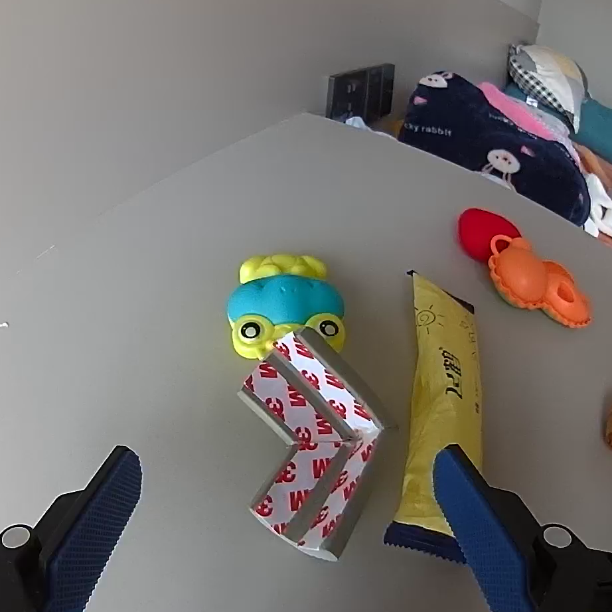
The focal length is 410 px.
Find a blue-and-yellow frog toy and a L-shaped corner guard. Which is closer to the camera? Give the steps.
Blue-and-yellow frog toy: at (284, 309), depth ≈ 17.9 cm
L-shaped corner guard: at (314, 448), depth ≈ 14.5 cm
Comparison: 14.5 < 17.9
Closer to the camera: L-shaped corner guard
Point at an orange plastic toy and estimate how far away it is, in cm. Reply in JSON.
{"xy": [537, 281], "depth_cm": 20.8}
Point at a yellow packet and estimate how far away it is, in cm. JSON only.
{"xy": [444, 395], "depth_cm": 15.5}
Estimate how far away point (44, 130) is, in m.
0.193
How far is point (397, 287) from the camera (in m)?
0.232
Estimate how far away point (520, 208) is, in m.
0.305
